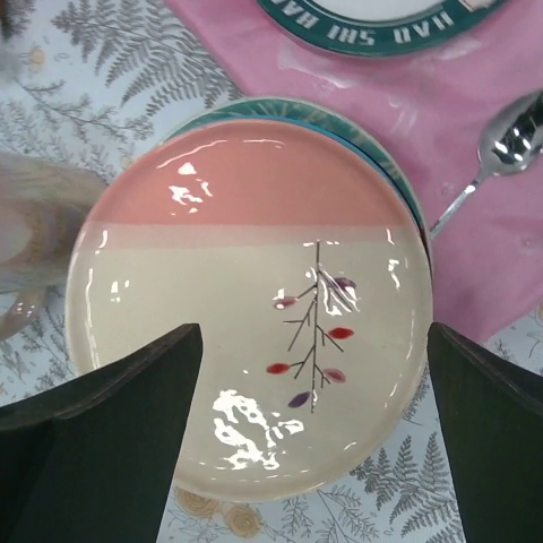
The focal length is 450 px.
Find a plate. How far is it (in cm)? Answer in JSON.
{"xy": [252, 231], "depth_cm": 24.9}
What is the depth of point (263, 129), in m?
0.245
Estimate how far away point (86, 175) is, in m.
0.313
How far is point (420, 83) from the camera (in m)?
0.271
